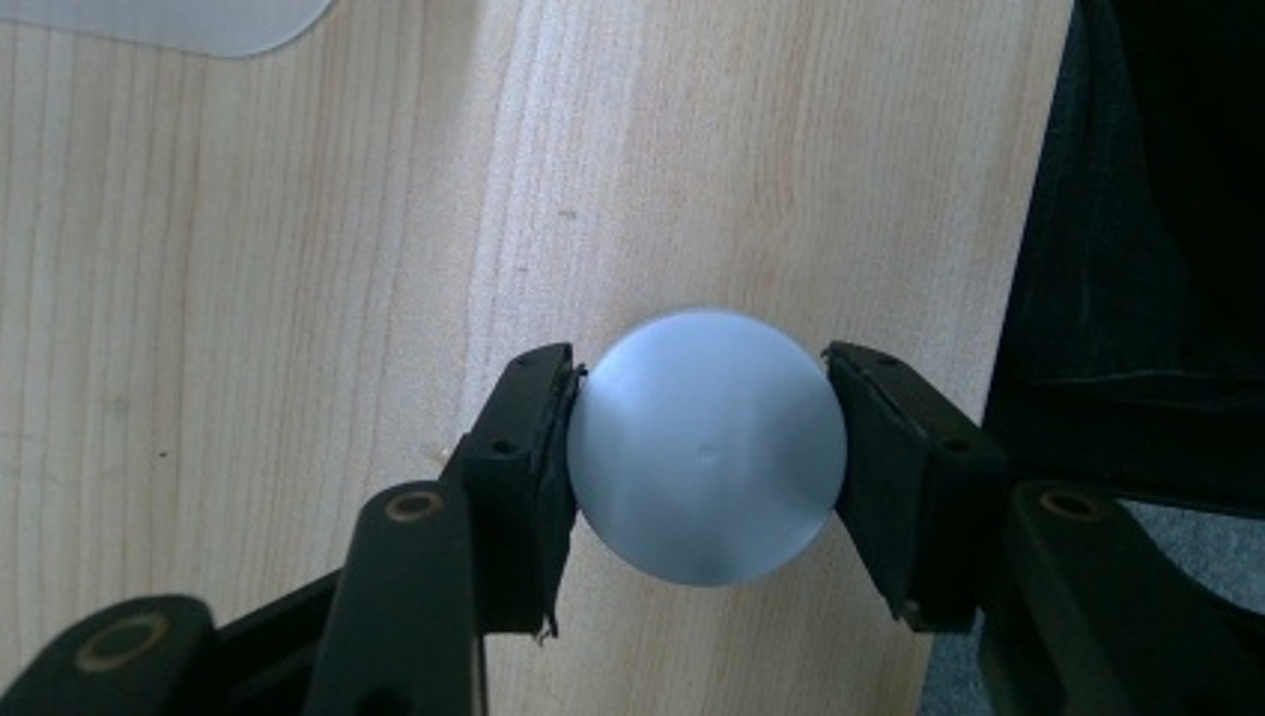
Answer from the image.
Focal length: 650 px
the white disc at column 705, row 434 distance from lens:
8 centimetres
width of the white disc at column 705, row 434 in scene:
4 centimetres
